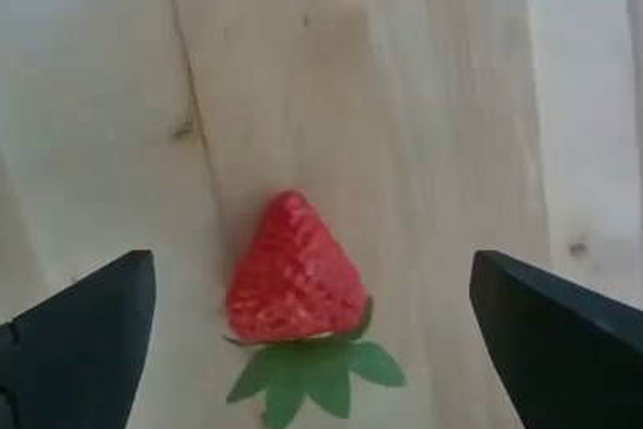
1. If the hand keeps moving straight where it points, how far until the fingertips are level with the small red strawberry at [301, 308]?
0.008 m
